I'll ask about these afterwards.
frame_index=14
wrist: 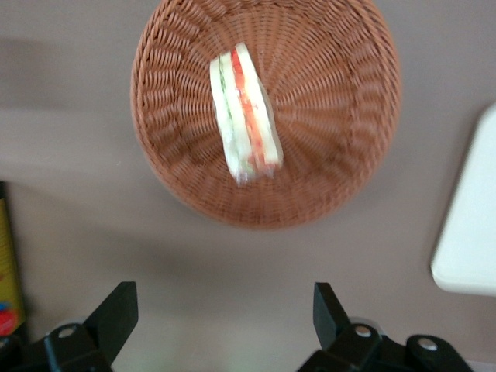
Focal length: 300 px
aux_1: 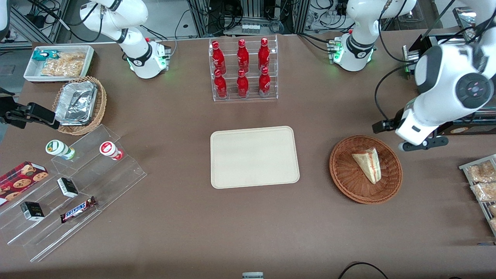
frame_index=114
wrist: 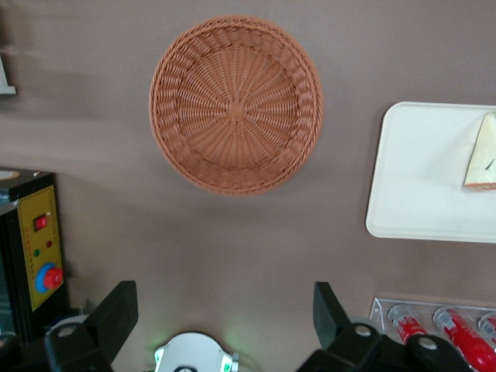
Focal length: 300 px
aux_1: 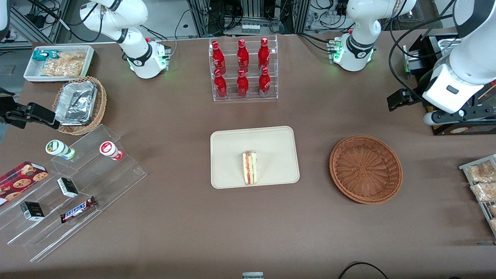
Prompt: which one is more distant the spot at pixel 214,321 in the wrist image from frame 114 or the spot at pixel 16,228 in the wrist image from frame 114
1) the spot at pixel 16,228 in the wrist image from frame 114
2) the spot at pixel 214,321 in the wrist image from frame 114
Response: 2)

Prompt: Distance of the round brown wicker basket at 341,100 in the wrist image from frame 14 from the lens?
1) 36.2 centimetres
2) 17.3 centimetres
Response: 1)

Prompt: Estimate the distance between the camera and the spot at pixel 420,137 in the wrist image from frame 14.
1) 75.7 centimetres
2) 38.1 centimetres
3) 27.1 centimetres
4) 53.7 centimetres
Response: 2)

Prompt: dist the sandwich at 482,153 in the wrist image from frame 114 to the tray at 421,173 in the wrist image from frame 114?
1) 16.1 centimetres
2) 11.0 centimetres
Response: 2)

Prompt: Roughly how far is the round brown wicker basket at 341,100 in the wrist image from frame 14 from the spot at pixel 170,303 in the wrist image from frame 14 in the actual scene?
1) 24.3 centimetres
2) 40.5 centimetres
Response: 2)

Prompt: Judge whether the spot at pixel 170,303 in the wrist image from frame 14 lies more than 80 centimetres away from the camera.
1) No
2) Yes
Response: 1)

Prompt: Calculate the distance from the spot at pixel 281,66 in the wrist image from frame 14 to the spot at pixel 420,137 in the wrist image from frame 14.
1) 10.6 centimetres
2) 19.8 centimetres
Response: 2)

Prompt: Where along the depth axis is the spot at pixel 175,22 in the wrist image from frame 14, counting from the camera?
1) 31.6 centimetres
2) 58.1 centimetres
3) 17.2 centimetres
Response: 1)

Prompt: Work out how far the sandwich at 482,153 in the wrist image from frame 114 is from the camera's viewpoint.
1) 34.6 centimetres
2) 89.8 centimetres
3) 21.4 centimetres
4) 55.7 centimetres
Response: 4)

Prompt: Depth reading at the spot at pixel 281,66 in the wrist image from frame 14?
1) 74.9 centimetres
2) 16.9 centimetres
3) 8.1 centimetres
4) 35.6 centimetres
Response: 4)

